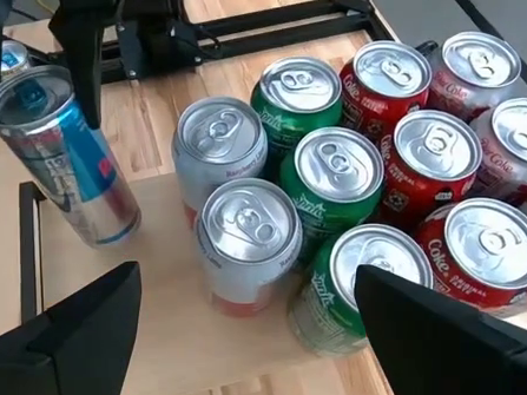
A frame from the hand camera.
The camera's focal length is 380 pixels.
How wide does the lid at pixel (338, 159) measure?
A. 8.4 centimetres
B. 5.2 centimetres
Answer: B
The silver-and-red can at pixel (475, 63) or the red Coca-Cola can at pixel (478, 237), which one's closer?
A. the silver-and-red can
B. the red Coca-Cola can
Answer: B
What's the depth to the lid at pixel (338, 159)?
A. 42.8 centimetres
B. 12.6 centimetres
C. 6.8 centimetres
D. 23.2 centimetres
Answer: D
